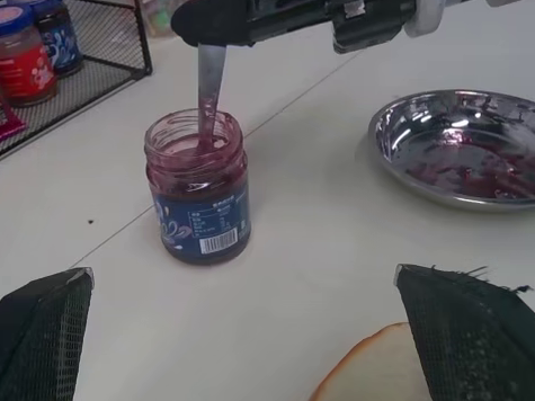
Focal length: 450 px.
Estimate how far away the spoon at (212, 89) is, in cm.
22.8
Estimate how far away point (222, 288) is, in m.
0.26
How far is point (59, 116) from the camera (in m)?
0.43
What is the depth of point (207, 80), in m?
0.23
